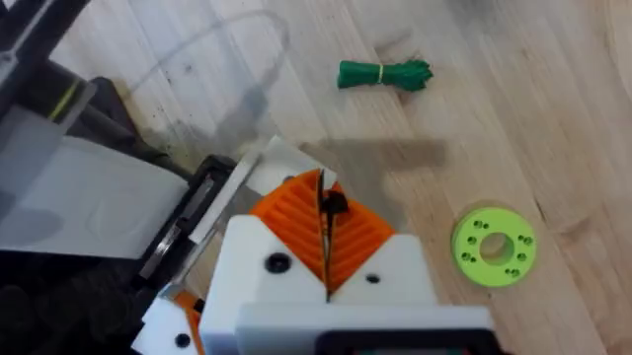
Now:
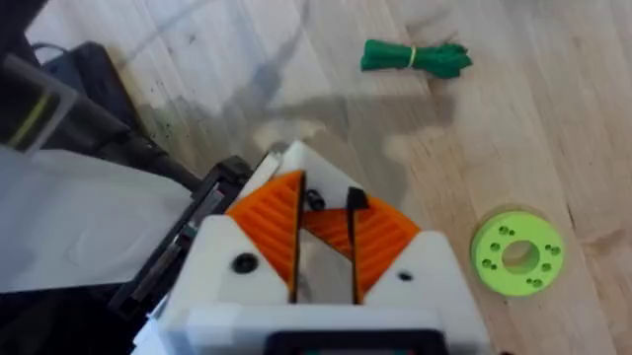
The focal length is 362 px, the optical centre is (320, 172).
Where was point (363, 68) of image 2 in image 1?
[339, 86]
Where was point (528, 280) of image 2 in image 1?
[507, 270]
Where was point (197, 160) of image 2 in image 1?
hidden
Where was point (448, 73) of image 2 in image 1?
[414, 86]
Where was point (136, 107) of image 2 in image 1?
[140, 132]
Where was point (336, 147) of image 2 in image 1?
[320, 157]
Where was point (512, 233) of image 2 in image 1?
[486, 226]
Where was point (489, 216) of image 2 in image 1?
[465, 212]
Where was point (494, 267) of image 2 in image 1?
[473, 260]
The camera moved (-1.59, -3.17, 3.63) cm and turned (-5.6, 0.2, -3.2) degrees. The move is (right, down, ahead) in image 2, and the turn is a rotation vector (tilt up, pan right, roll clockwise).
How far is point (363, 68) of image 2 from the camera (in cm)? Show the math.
Match in image 1: (339, 86)
Lens distortion: small
Without the rotation = (339, 86) rotated by (5.6, -0.2, 3.2) degrees = (344, 49)
Parallax in x = 344 − 363 = -19 px
Pixels from centre = 344 − 320 = 24 px
Depth = (focal length × move right − pixels from centre × move ahead) / parallax = (362 × (-1.59) − 24 × 3.63) / (-19) = (-575.58 − 87.12) / (-19) = -662.7 / (-19) = 34.9 cm
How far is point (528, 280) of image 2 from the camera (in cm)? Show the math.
Match in image 1: (507, 270)
Lens distortion: small
Without the rotation = (507, 270) rotated by (5.6, -0.2, 3.2) degrees = (497, 243)
Parallax in y = 243 − 280 = -37 px
Pixels from centre = 243 − 172 = 71 px
Depth = (focal length × move down − pixels from centre × move ahead) / parallax = (362 × (-3.17) − 71 × 3.63) / (-37) = (-1147.54 − 257.73) / (-37) = -1405.27 / (-37) = 38.0 cm
